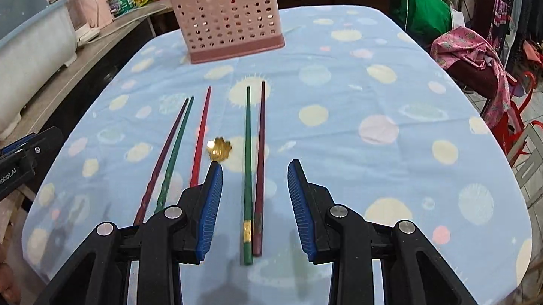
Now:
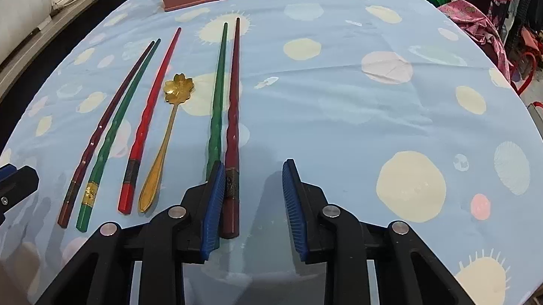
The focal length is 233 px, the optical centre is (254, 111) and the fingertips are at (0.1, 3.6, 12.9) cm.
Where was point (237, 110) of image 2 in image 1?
[263, 167]
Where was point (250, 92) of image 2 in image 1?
[275, 154]
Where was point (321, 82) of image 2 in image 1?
[327, 146]
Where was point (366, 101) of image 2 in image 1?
[359, 161]
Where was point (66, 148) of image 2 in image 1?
[122, 192]
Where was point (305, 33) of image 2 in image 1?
[316, 99]
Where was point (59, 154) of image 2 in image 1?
[115, 197]
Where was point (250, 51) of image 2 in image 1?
[273, 117]
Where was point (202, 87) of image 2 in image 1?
[237, 148]
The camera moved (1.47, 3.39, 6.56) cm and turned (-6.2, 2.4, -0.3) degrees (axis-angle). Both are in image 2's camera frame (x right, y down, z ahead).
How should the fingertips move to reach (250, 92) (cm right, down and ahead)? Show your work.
Same point in image 1: (275, 154)
Lens distortion: small
Without the rotation = (275, 154) rotated by (6.2, -2.4, 0.3) degrees = (265, 128)
Parallax in y = 128 - 92 = 36 px
Pixels from centre = 128 - 111 = 17 px
Depth = (focal length · move down - pixels from centre · move ahead) / parallax = (233 · 3.39 - 17 · 6.56) / 36 = (789.87 - 111.52) / 36 = 678.35 / 36 = 18.8 cm
Right of the camera = (x - centre x) · depth / focal length = (250 - 254) · 18.8 / 233 = -0.3 cm
Down from the camera = (y - centre y) · depth / focal length = (92 - 111) · 18.8 / 233 = -1.5 cm
From the fingertips = (right, down, depth) - fingertips = (-0.3, -1.5, 18.8) - (0.1, 3.6, 12.9) = (-0.4, -5.1, 5.9) cm
Would the fingertips close on that exact spot? no
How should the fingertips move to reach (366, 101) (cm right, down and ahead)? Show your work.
Same point in image 1: (359, 161)
Lens distortion: too large to triangulate
Depth by eye ≈ 15.4 cm
Right of the camera ≈ 8.1 cm
Down from the camera ≈ -0.7 cm
From the fingertips = (right, down, depth) - fingertips = (8.1, -0.7, 15.4) - (0.1, 3.6, 12.9) = (8.0, -4.3, 2.5) cm
Would the fingertips close on that exact spot? no
